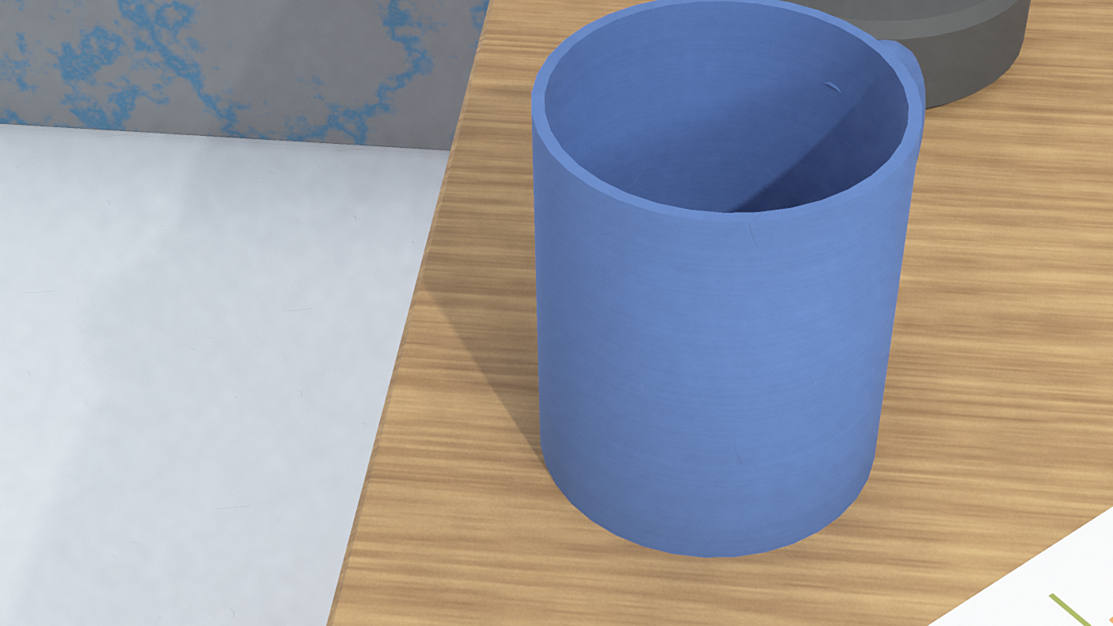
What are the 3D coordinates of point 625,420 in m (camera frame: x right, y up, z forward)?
(0.016, -0.025, 0.442)

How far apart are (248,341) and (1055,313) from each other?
3.702 ft

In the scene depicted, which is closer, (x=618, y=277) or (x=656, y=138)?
(x=618, y=277)

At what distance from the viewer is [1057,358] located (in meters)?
0.516

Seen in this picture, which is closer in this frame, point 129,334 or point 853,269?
point 853,269

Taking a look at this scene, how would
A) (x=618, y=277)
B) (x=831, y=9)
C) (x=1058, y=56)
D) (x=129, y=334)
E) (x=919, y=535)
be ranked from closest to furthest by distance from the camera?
(x=618, y=277), (x=919, y=535), (x=831, y=9), (x=1058, y=56), (x=129, y=334)

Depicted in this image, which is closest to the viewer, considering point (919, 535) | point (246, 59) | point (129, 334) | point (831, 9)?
point (919, 535)

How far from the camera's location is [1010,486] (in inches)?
18.92

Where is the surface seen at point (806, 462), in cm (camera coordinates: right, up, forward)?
(5.9, -3.5, 44.9)

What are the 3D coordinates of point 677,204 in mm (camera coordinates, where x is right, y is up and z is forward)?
(32, 28, 498)

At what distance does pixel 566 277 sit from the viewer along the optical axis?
0.429 meters

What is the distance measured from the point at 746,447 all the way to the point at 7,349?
4.097ft

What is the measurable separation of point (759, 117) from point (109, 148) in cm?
139.9

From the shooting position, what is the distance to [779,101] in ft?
1.548

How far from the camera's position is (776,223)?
0.395 m

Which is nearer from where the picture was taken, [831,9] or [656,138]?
[656,138]

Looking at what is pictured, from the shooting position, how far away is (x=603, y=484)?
1.515 ft

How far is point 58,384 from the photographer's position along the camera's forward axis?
155.1 cm

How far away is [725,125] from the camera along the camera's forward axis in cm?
48.1

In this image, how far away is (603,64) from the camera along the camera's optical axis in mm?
457

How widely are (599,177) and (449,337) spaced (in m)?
0.074

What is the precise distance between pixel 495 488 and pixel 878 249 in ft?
0.401

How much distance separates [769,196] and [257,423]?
3.507ft
